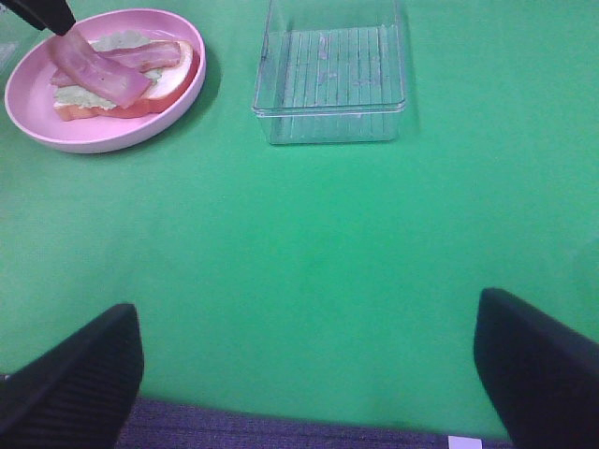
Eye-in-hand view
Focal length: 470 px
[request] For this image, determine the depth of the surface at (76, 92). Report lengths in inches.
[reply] 18.7 in
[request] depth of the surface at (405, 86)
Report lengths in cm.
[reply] 45.1 cm
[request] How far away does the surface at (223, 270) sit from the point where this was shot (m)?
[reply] 0.373 m
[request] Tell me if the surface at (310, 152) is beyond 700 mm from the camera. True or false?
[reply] False
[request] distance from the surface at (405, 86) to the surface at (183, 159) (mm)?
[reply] 223 mm
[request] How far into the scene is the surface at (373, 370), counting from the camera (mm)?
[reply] 318 mm
